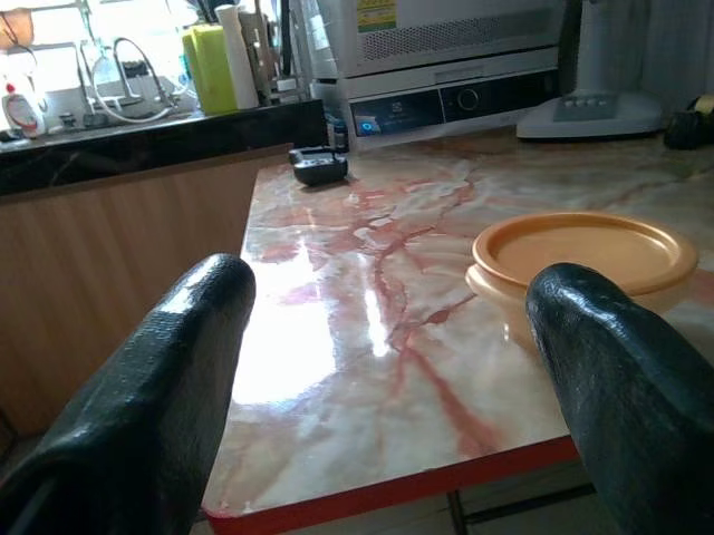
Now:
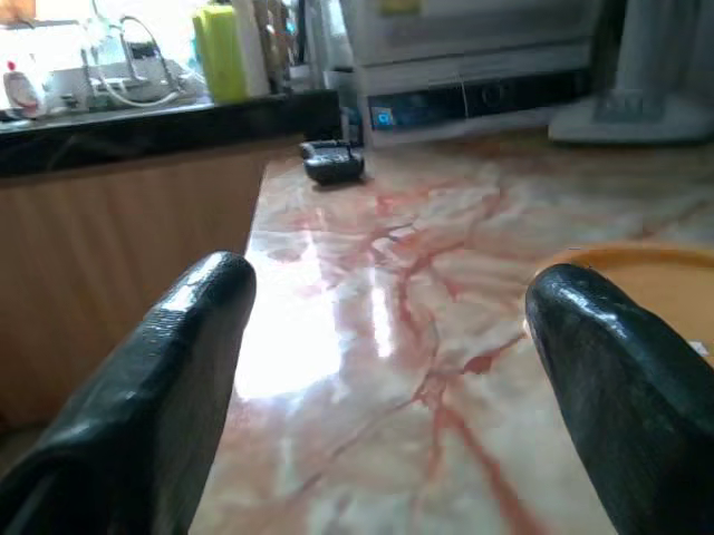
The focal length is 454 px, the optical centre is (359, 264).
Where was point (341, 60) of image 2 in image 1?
[326, 72]
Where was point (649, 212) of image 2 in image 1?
[597, 195]
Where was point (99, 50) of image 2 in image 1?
[95, 71]
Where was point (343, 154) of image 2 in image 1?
[328, 158]
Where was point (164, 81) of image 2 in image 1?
[158, 98]
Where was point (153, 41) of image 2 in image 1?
[146, 61]
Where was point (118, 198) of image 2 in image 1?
[118, 210]
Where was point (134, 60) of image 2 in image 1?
[128, 79]
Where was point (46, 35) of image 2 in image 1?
[43, 58]
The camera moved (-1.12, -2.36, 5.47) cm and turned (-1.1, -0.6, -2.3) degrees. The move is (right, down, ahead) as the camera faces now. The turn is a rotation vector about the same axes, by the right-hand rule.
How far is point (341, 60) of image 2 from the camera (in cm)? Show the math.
In image 1: (326, 72)
Lens distortion: small
Without the rotation = (326, 72) rotated by (1.1, 0.6, 2.3) degrees = (338, 61)
Disparity in x = 338 - 341 = -3 px, too small to triangulate
Depth by eye ≈ 102.8 cm
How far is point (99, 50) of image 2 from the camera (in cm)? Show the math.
In image 1: (95, 71)
Lens distortion: small
Without the rotation = (95, 71) rotated by (1.1, 0.6, 2.3) degrees = (107, 51)
Disparity in x = 107 - 99 = 8 px, too small to triangulate
Depth by eye ≈ 121.8 cm
